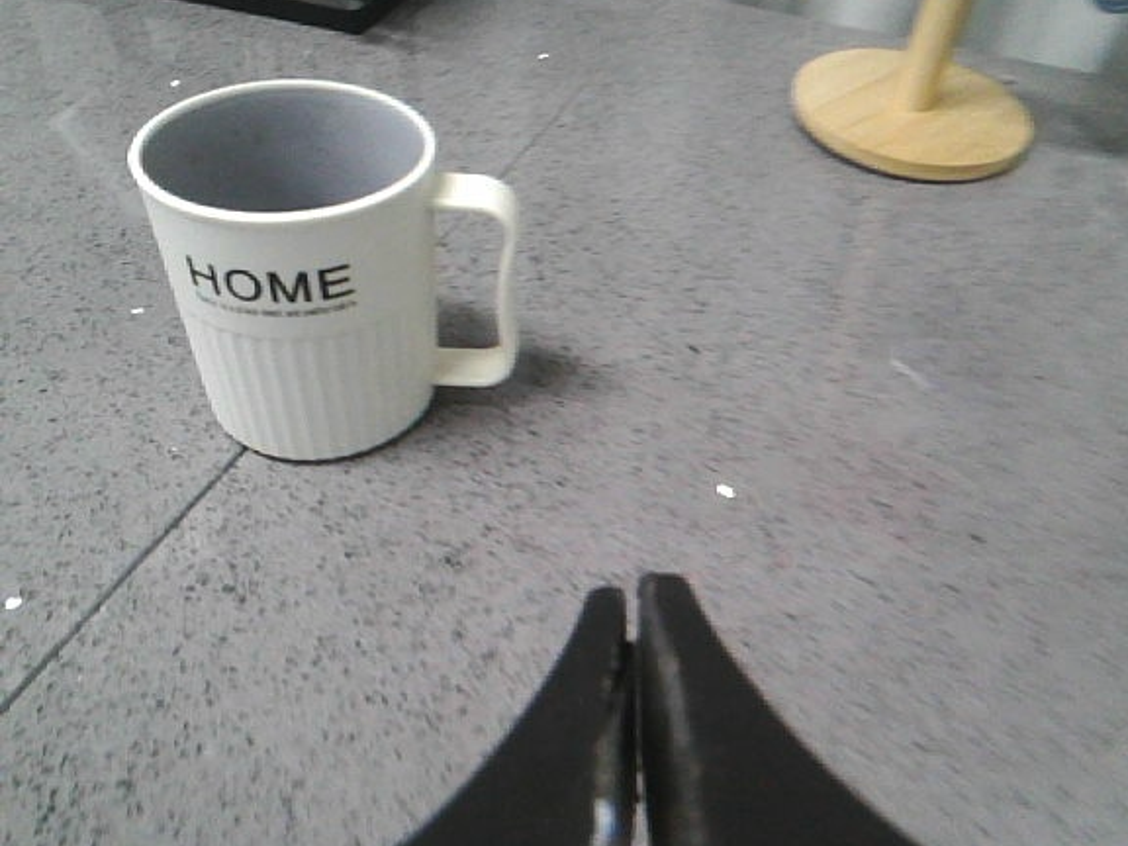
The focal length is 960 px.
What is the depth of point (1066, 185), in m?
0.497
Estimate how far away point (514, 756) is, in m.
0.077
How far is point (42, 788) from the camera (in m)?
0.234
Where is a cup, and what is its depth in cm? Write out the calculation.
Pixel: (294, 190)
Endpoints: (288, 81), (405, 428)
Apparent size = √((405 - 288)² + (428 - 81)²) = 366 px
True size ≈ 11.4 cm
Depth = focal length · true size / apparent size = 960 · 11.4 / 366 = 29.9 cm
